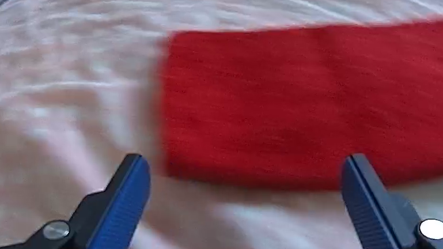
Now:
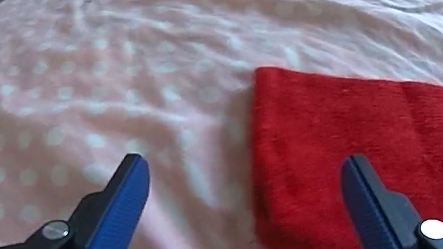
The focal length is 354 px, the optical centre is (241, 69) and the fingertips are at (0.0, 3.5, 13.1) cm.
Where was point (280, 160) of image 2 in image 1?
[183, 103]
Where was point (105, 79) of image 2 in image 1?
[49, 66]
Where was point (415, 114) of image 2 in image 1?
[323, 52]
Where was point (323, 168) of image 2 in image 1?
[225, 106]
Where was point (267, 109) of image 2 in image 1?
[173, 65]
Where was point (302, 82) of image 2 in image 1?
[208, 39]
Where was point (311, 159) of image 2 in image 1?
[213, 101]
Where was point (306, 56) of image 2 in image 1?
[218, 19]
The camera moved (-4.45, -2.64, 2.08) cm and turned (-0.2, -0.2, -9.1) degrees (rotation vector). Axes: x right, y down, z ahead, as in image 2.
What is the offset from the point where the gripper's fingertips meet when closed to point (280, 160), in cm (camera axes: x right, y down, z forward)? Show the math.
In image 1: (183, 103)
Lens distortion: small
Corrected for the turn = (183, 103) rotated by (0.2, 0.2, 9.1) degrees = (180, 92)
Parallax in x = 180 - 280 = -100 px
Pixels from centre = 180 - 241 = -61 px
Depth = (focal length * move right - pixels from centre * move ahead) / parallax = (354 * (-4.45) - (-61) * 2.08) / (-100) = (-1575.3 - (-126.88)) / (-100) = -1448.42 / (-100) = 14.5 cm
Right of the camera = (x - centre x) * depth / focal length = (280 - 241) * 14.5 / 354 = 1.6 cm
Down from the camera = (y - centre y) * depth / focal length = (160 - 69) * 14.5 / 354 = 3.7 cm
Offset = (right, down, depth) - fingertips = (1.6, 3.7, 14.5) - (0.0, 3.5, 13.1) = (1.6, 0.2, 1.4) cm
Would closing now pinch that exact spot? maybe
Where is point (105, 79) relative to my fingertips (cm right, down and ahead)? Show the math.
In image 1: (49, 66)
Lens distortion: too large to triangulate
Depth by eye ~ 17.8 cm
Right of the camera ~ -7.2 cm
Down from the camera ~ 0.5 cm
Offset = (right, down, depth) - fingertips = (-7.2, 0.5, 17.8) - (0.0, 3.5, 13.1) = (-7.2, -3.0, 4.7) cm
Would closing now pinch that exact spot? no
